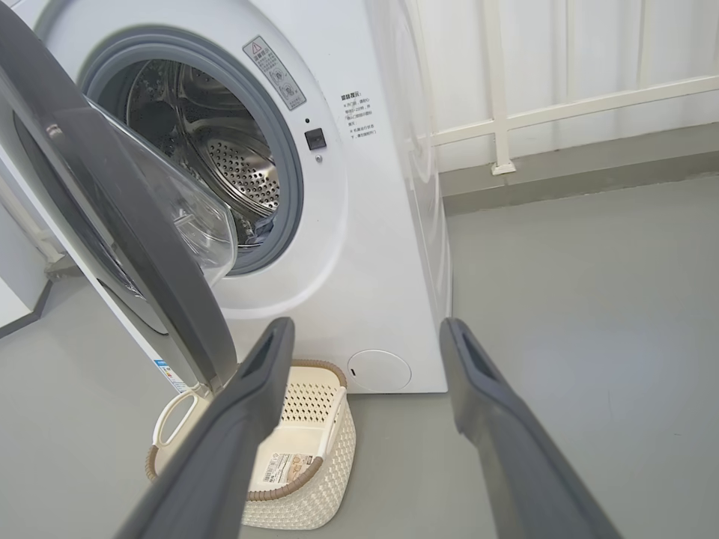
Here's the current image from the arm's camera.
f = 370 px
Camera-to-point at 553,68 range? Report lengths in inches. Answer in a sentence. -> Measured from the camera, the point at 553,68 is 40.0 inches away.
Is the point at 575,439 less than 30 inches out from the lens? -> yes
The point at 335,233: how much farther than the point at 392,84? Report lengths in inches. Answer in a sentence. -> From the viewpoint, the point at 335,233 is farther than the point at 392,84 by approximately 3.7 inches.
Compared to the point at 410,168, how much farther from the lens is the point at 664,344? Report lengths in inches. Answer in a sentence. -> The offset in depth of the point at 664,344 relative to the point at 410,168 is 5.9 inches.
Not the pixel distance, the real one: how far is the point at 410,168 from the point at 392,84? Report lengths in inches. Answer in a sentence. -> A straight line from the point at 410,168 to the point at 392,84 would be 3.6 inches long.
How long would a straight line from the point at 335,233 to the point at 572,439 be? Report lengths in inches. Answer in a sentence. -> The actual distance between the point at 335,233 and the point at 572,439 is close to 16.6 inches.
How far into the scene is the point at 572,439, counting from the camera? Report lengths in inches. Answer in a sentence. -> Relative to the camera, the point at 572,439 sits at a depth of 19.5 inches.
